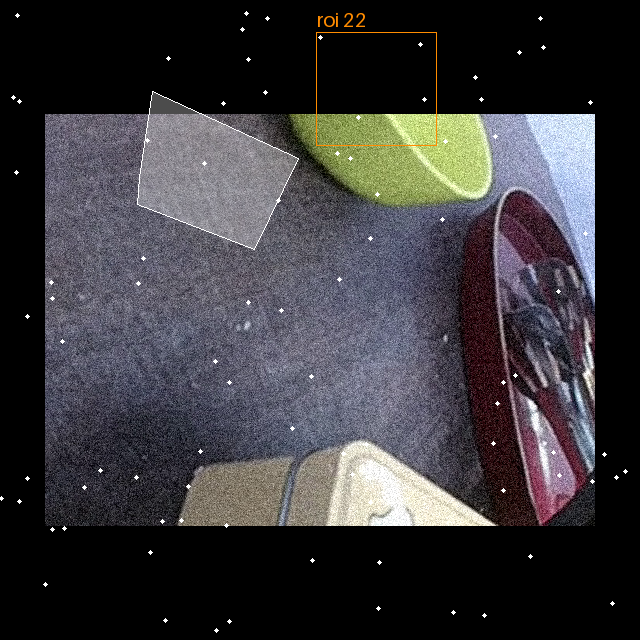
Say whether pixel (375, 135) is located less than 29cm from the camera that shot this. yes
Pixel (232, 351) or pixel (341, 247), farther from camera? In terms of distance to the camera, between pixel (232, 351) and pixel (341, 247) the larger belongs to pixel (341, 247).
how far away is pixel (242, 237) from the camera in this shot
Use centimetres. Seen from the camera, pixel (242, 237) lies at a depth of 17.2cm.
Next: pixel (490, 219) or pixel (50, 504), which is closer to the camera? The nearer to the camera, of pixel (490, 219) and pixel (50, 504), is pixel (50, 504).
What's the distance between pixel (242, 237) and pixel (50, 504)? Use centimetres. The actual distance between pixel (242, 237) and pixel (50, 504) is close to 10.5cm.
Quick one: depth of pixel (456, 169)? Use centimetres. The camera is separated from pixel (456, 169) by 23.1cm.
